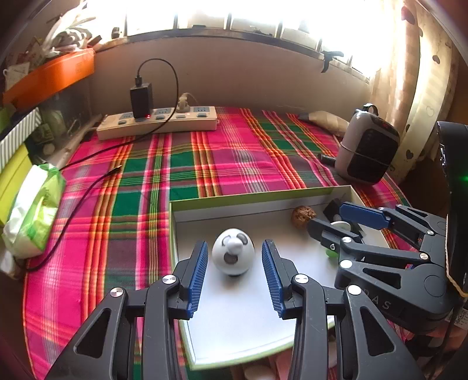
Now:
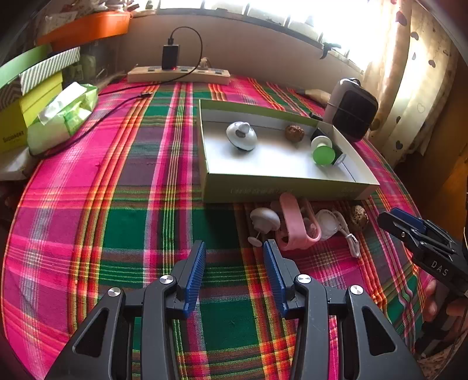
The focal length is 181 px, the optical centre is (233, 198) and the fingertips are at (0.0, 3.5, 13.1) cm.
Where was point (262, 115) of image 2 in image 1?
[260, 201]
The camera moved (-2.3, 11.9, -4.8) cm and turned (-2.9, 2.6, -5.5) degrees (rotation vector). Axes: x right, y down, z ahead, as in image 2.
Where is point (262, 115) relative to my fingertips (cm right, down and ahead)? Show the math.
In image 1: (260, 201)
Lens distortion: too large to triangulate
Depth ≈ 24.5 cm
Right of the camera ≈ 4.3 cm
Down from the camera ≈ -12.4 cm
From the fingertips = (right, down, depth) - fingertips = (4.3, -12.4, 24.5) - (0.0, 3.5, 13.1) = (4.3, -15.9, 11.4) cm
Between the fingers? no
